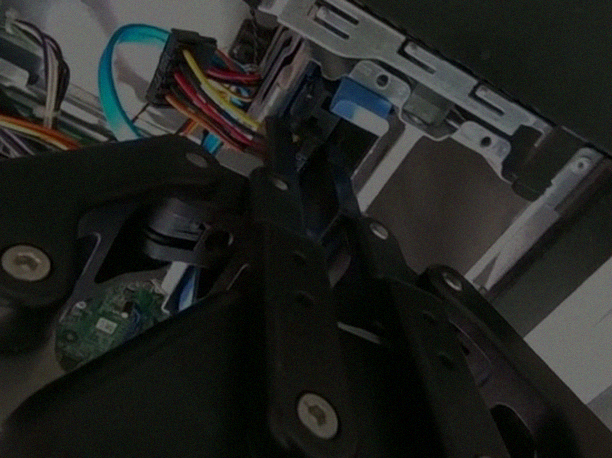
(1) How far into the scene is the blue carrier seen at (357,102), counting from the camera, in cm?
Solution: 14.1 cm
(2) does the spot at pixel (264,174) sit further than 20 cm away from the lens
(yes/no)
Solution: No
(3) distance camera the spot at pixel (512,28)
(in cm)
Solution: 12.1 cm
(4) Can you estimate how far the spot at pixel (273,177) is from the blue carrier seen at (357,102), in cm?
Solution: 3.4 cm
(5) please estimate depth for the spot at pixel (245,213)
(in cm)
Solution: 11.3 cm
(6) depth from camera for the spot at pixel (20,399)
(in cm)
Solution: 6.3 cm
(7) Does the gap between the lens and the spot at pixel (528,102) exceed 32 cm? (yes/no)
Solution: No
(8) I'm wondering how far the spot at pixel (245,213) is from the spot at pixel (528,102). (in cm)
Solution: 7.6 cm
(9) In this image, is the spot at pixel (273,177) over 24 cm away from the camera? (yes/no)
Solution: No
